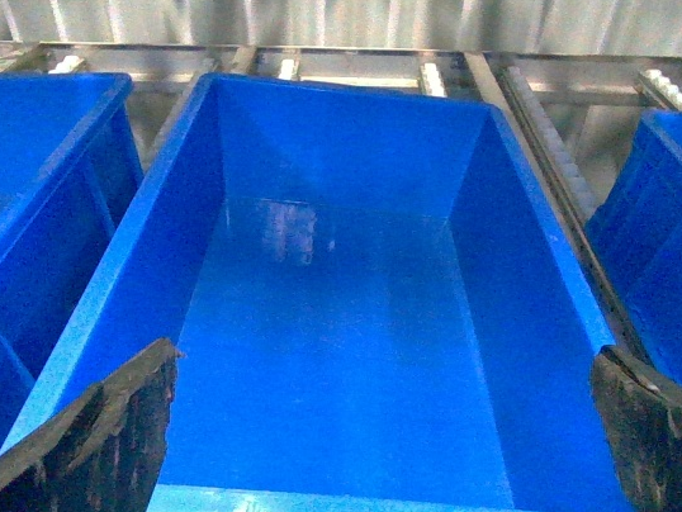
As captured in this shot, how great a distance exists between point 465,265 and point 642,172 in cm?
21.2

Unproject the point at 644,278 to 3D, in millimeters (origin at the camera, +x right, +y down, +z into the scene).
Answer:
(327, 24, 550)

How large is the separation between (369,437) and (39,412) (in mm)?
270

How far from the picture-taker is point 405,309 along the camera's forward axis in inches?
21.92

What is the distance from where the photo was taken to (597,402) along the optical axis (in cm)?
10.1

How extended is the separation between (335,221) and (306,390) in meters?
0.257

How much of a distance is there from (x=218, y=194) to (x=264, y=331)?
0.716ft

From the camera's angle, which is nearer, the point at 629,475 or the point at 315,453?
the point at 629,475

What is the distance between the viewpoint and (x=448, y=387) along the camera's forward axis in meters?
0.487

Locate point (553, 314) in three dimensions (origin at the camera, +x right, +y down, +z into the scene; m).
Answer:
(0.161, 0.045, 0.389)

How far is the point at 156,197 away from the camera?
412mm

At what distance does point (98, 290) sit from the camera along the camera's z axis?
318 mm

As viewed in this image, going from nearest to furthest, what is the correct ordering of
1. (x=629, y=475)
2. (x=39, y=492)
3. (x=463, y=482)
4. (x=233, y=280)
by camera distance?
(x=39, y=492) → (x=629, y=475) → (x=463, y=482) → (x=233, y=280)

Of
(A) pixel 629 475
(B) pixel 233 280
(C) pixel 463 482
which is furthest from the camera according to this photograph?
(B) pixel 233 280

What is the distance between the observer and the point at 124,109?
557 mm

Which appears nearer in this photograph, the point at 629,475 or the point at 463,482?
the point at 629,475

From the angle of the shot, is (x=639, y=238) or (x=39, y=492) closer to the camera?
(x=39, y=492)

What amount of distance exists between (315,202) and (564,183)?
1.128ft

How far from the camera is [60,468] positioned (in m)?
0.068

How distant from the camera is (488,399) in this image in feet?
1.585

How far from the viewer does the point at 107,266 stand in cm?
33.6

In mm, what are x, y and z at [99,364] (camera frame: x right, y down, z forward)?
(-147, 66, 305)

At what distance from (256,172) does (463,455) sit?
42.0cm
